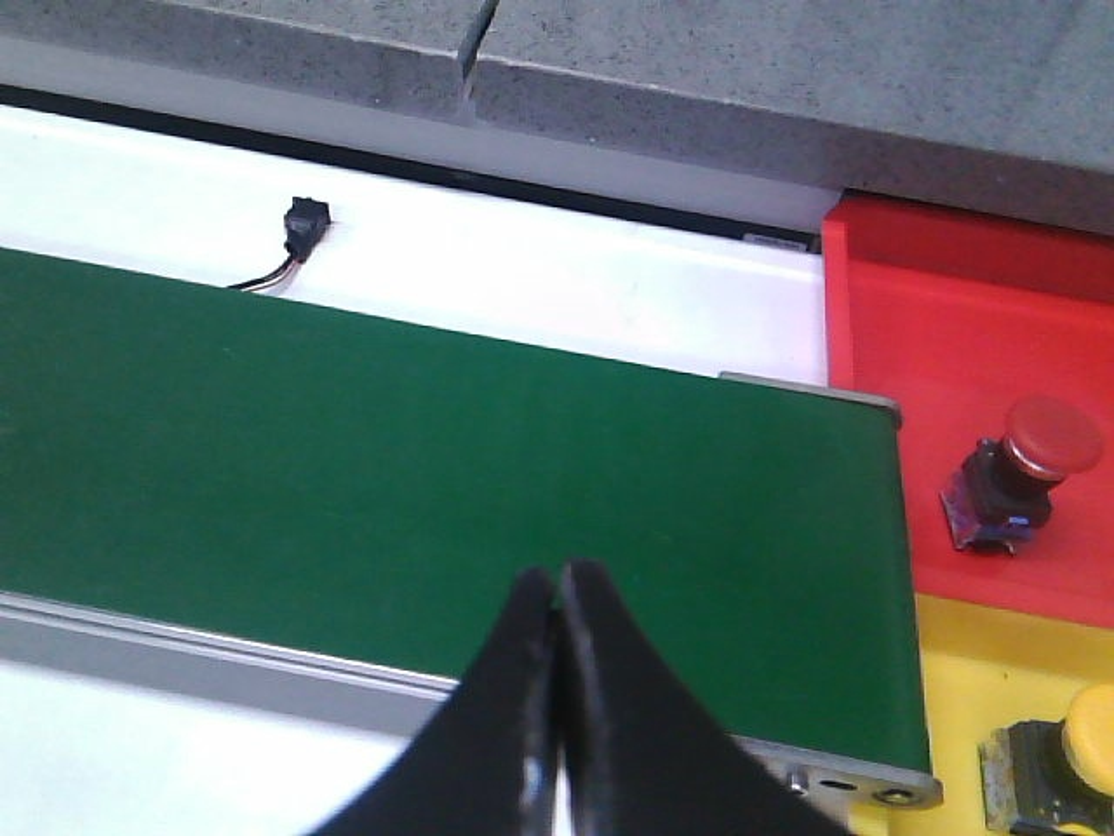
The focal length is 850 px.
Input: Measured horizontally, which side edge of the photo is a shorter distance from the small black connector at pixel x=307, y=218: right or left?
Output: left
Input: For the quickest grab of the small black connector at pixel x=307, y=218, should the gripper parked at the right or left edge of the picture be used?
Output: left
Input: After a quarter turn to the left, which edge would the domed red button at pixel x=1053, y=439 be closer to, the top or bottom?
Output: top
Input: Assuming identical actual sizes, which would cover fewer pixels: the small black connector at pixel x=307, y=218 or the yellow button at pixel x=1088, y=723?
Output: the small black connector
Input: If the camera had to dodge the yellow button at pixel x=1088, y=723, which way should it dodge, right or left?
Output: left
